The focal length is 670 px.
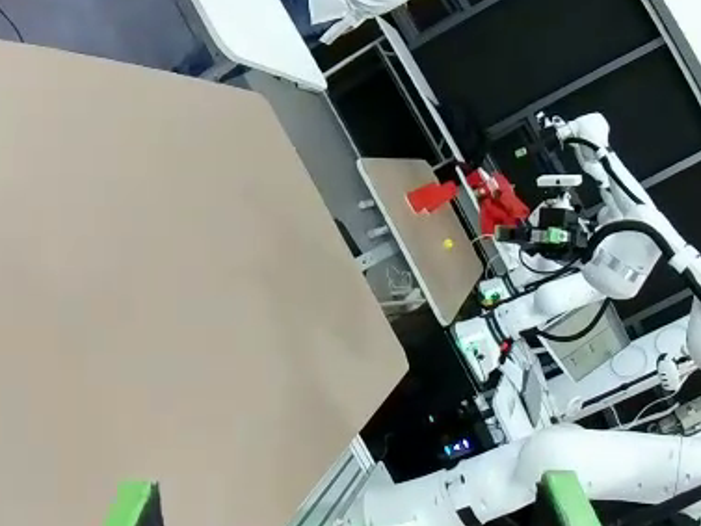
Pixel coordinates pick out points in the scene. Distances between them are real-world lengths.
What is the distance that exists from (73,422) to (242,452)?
0.718ft

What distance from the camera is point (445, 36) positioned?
430.6 cm

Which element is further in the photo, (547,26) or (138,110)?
(547,26)

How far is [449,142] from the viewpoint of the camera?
4.152 metres

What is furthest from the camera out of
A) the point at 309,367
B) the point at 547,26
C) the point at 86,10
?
the point at 547,26

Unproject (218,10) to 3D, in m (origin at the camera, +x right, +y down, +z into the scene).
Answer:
(-0.278, -0.539, 1.349)

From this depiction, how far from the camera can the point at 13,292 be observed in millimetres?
499

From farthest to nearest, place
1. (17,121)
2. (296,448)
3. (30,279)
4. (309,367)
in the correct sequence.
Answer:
(309,367) > (296,448) > (17,121) > (30,279)

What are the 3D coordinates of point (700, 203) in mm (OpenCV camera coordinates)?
(2288, -418, 4019)

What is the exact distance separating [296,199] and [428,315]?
48.96 inches

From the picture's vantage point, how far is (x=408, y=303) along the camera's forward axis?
94.49 inches

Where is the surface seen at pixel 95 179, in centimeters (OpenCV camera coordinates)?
(-26.4, -8.9, 66.6)

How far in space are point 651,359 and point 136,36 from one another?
2.879 metres

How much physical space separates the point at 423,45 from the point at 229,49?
3310mm

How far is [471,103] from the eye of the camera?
4351 millimetres

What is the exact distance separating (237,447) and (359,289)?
1.898 ft

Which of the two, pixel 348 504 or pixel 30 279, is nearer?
pixel 30 279

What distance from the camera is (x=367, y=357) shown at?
1076 mm

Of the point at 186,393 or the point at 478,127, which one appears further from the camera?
the point at 478,127

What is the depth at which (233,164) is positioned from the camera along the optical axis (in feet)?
3.230

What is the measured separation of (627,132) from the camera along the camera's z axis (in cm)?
408.9

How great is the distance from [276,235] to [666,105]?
379.4cm

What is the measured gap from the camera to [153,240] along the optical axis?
2.330 feet
